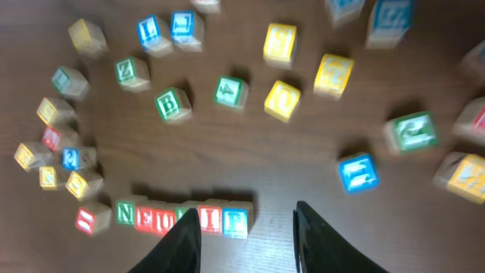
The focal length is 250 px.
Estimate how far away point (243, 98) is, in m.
0.289
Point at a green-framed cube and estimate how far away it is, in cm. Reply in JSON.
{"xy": [231, 88], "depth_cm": 27.6}
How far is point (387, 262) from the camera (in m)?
0.257
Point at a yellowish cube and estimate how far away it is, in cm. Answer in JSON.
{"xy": [282, 101], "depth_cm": 26.0}
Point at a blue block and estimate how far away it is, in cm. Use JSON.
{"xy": [358, 171], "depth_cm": 23.8}
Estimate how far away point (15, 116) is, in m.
0.425
